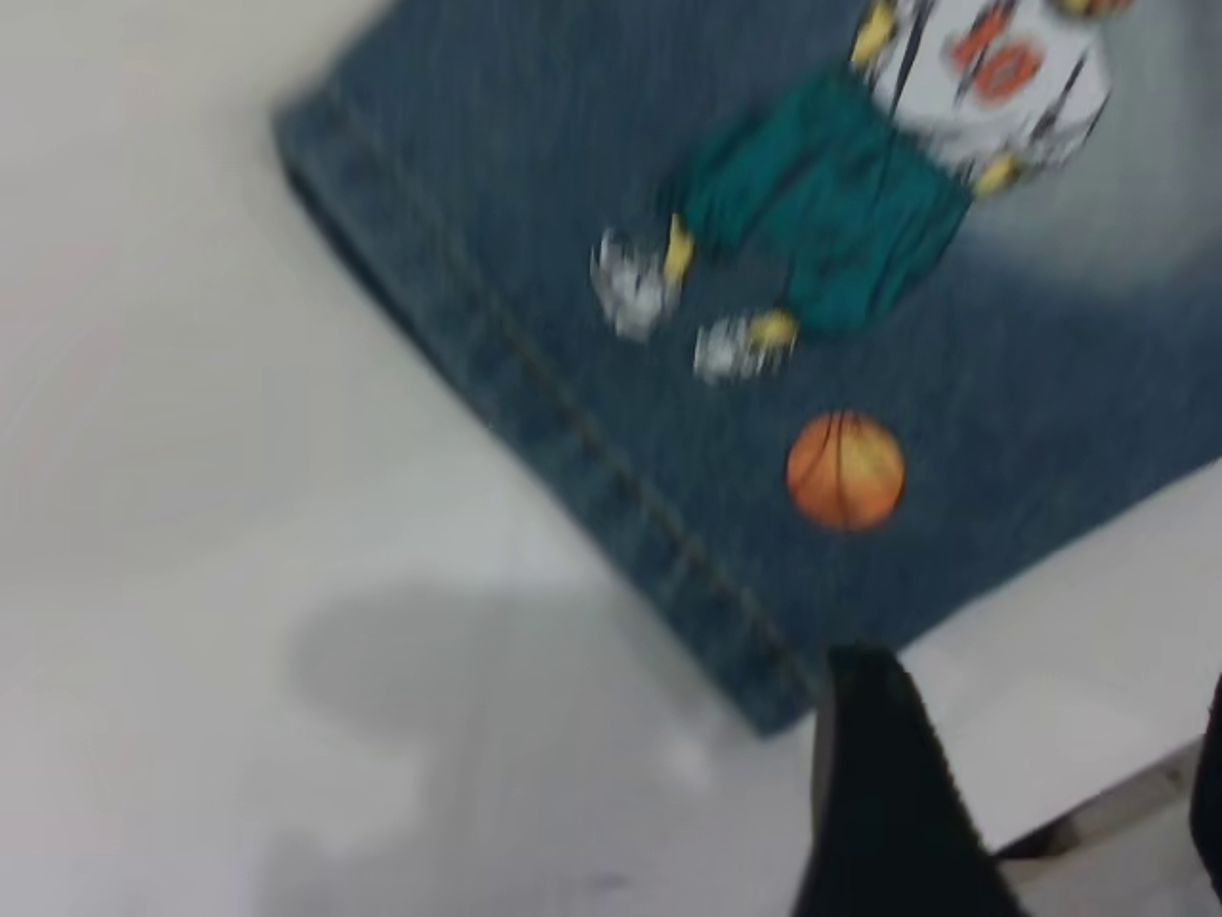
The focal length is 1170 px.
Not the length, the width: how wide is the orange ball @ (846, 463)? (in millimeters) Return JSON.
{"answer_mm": 28}
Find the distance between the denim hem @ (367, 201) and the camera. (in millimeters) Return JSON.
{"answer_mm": 260}
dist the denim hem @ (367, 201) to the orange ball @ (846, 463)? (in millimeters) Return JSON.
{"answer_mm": 125}
